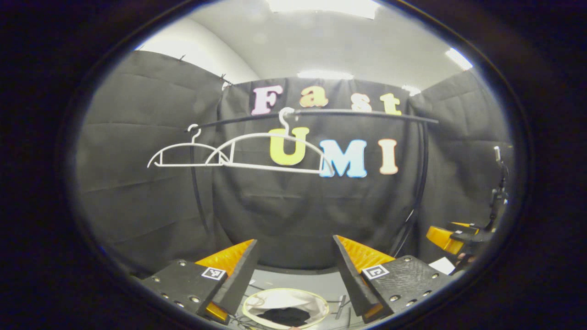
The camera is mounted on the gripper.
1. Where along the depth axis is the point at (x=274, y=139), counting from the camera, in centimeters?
111.5cm.
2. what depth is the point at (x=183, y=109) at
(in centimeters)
89.1cm.
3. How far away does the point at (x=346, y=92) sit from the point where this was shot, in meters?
1.027m.
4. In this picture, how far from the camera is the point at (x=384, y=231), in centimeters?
102.3cm.
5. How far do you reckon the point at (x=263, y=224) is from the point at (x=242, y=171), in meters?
0.524m.
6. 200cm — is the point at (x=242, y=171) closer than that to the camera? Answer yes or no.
Yes.
